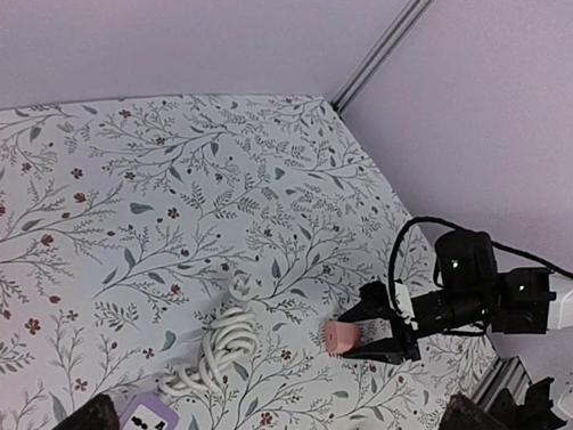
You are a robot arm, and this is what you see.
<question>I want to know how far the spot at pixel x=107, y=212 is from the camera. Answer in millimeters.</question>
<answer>454 millimeters.</answer>
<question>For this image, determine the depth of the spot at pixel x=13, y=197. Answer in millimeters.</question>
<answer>393 millimeters.</answer>
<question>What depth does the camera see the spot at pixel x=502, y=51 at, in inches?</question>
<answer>25.4 inches.</answer>
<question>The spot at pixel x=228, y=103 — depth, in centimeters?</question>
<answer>70.6 centimeters.</answer>
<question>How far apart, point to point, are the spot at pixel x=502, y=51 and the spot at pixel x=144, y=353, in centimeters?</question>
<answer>79.3 centimeters.</answer>
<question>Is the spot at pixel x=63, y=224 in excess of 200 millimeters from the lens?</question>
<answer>Yes.</answer>
